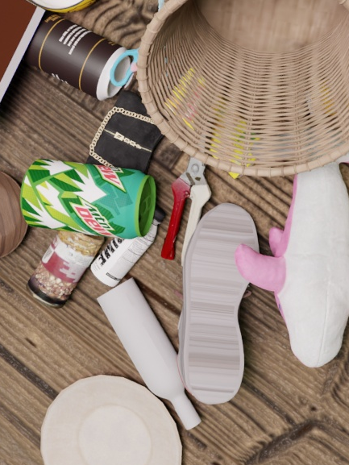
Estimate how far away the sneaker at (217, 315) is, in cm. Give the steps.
Opposite edges: (226, 203), (203, 403)
Physical size across the view ≈ 24.2 cm
Size in the image = √((226 − 203)² + (403 − 203)²) = 201 px
Focal length ≈ 740 px
Distance from the camera = focal length × physical size ÷ size in the image = 740 × 24.2 ÷ 201 = 89.1 cm
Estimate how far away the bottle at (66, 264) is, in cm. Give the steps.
Opposite edges: (83, 234), (41, 302)
Physical size across the view ≈ 10.2 cm
Size in the image = √((83 − 41)² + (302 − 234)²) = 80 px
Distance from the camera = focal length × physical size ÷ size in the image = 740 × 10.2 ÷ 80 = 94.3 cm
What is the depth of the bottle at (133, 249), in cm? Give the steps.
Opposite edges: (160, 208), (99, 281)
Physical size across the view ≈ 11.9 cm
Size in the image = √((160 − 99)² + (281 − 208)²) = 95 px
Distance from the camera = focal length × physical size ÷ size in the image = 740 × 11.9 ÷ 95 = 92.7 cm
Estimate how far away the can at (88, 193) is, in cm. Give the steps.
Opposite edges: (19, 192), (155, 209)
Physical size across the view ≈ 16.2 cm
Size in the image = √((155 − 19)² + (209 − 192)²) = 137 px
Distance from the camera = focal length × physical size ÷ size in the image = 740 × 16.2 ÷ 137 = 87.5 cm
